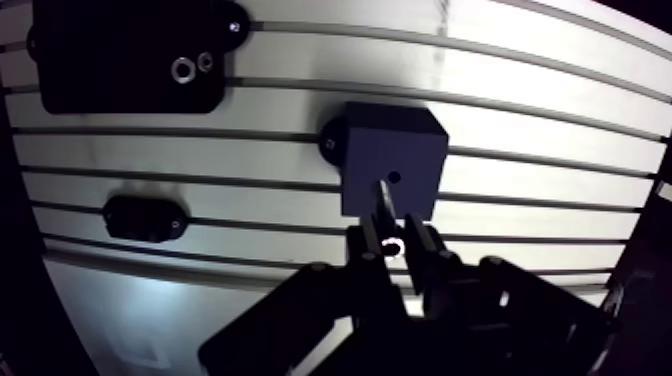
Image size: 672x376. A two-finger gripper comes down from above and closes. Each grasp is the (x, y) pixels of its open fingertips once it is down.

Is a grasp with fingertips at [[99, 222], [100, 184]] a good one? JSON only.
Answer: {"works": false, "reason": "slips"}

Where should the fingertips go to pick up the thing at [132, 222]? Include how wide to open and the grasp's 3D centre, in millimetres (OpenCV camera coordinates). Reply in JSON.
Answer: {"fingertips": [[132, 184], [149, 245]], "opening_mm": 79, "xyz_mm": [-197, 27, 385]}

